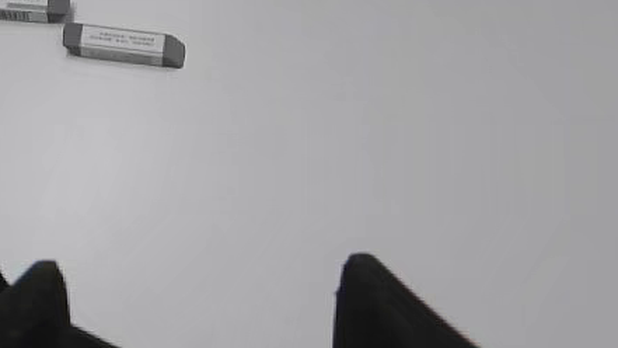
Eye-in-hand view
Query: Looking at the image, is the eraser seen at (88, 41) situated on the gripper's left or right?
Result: The eraser seen at (88, 41)? left.
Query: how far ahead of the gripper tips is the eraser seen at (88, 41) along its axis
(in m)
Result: Roughly 0.258 meters.
